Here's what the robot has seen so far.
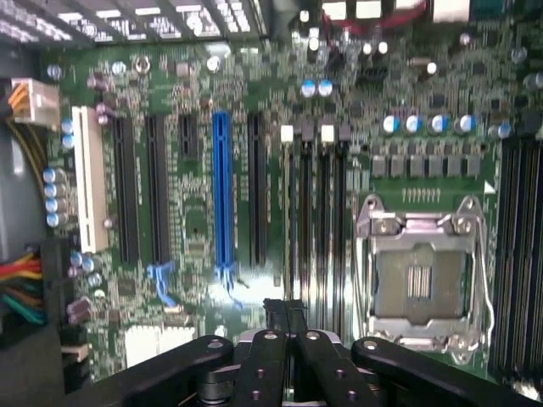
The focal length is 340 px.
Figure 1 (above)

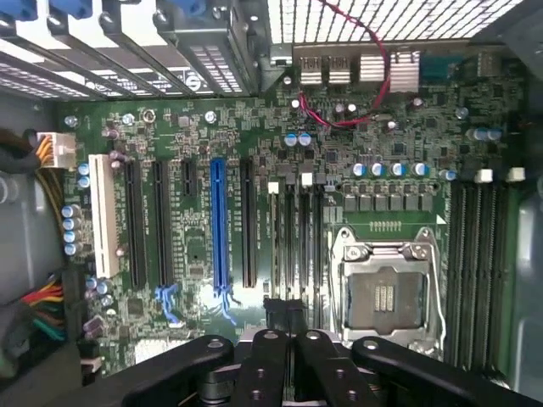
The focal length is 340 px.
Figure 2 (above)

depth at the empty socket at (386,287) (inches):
9
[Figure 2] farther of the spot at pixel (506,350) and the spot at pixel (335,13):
spot at pixel (506,350)
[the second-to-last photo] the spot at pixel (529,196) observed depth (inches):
7
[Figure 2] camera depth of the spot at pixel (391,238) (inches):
9
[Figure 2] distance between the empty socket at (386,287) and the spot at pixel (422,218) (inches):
2
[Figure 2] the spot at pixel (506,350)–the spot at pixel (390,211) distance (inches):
5
